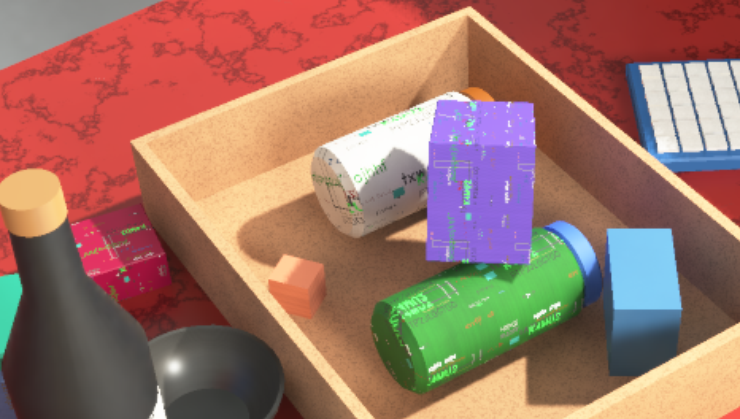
* **direct distance the bowl near (215, 389)–the box near (481, 183):** 23.0 centimeters
* **the spot at pixel (262, 130) observed depth:** 116.0 centimeters
* **closest between the spot at pixel (689, 121) and the bowl near (215, 389):** the bowl near (215, 389)
